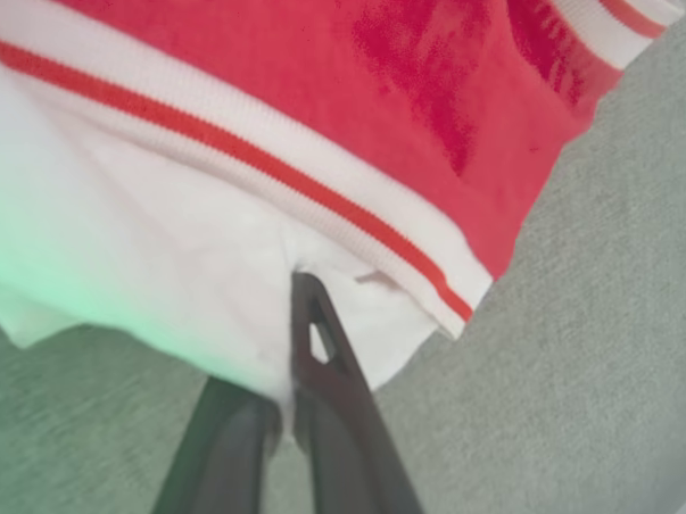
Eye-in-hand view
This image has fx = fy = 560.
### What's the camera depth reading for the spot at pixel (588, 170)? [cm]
17.0 cm.

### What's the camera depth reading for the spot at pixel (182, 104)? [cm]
8.7 cm.

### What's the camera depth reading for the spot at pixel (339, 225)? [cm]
10.5 cm.

